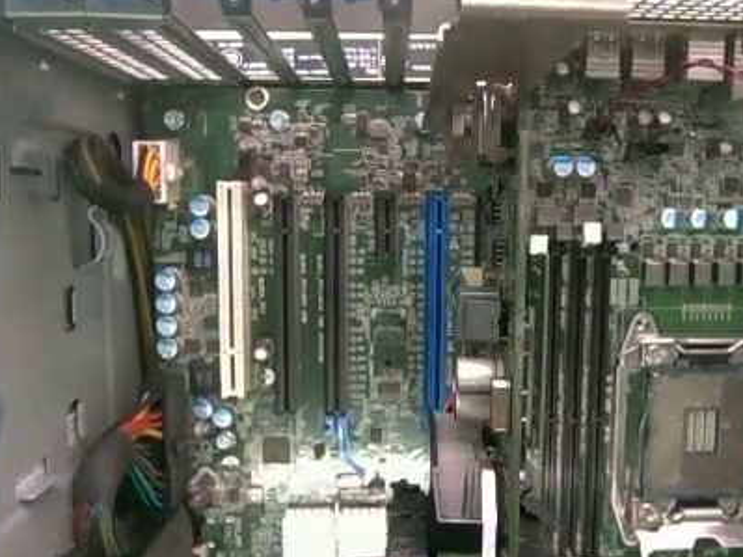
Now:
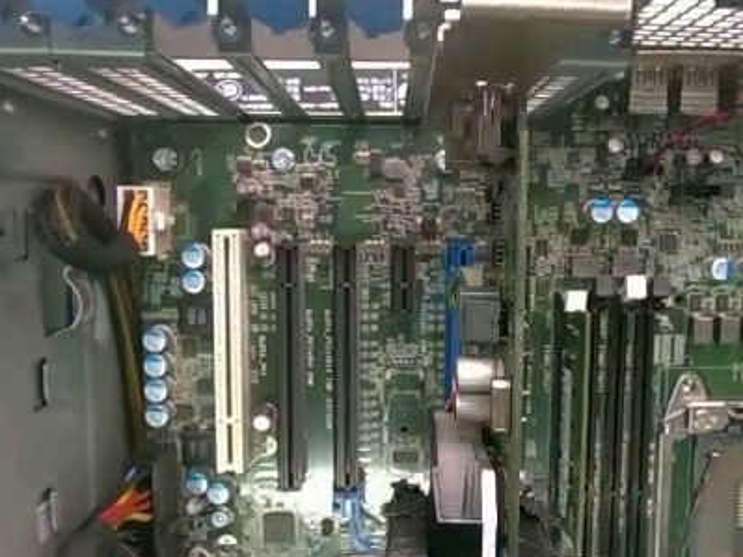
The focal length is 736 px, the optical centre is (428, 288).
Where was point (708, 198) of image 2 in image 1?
[659, 155]
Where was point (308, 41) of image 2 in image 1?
[298, 7]
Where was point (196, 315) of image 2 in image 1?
[202, 259]
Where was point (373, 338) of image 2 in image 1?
[360, 280]
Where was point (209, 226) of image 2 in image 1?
[214, 179]
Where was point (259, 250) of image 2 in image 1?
[258, 200]
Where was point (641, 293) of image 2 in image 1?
[597, 238]
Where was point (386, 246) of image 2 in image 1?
[371, 197]
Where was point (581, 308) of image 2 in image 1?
[543, 250]
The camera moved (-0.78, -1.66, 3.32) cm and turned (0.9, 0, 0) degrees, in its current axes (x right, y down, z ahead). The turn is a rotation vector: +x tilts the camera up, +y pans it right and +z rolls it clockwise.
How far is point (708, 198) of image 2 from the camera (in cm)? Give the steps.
In image 1: (659, 155)
Lens distortion: small
Corrected for the turn = (659, 155) rotated by (-0.9, 0, 0) degrees = (658, 167)
Disparity in x = 658 − 708 = -50 px
Pixels from centre = 658 − 428 = 230 px
Depth = (focal length × move right − pixels from centre × move ahead) ÷ disparity = (736 × (-0.78) − 230 × 3.32) ÷ (-50) = (-574.08 − 763.6) ÷ (-50) = -1337.68 ÷ (-50) = 26.8 cm
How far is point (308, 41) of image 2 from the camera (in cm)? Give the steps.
In image 1: (298, 7)
Lens distortion: small
Corrected for the turn = (298, 7) rotated by (-0.9, 0, 0) degrees = (299, 20)
Disparity in y = 20 − 41 = -21 px
Pixels from centre = 20 − 288 = -268 px
Depth = (focal length × move down − pixels from centre × move ahead) ÷ disparity = (736 × (-1.66) − (-268) × 3.32) ÷ (-21) = (-1221.76 − (-889.76)) ÷ (-21) = -332 ÷ (-21) = 15.8 cm
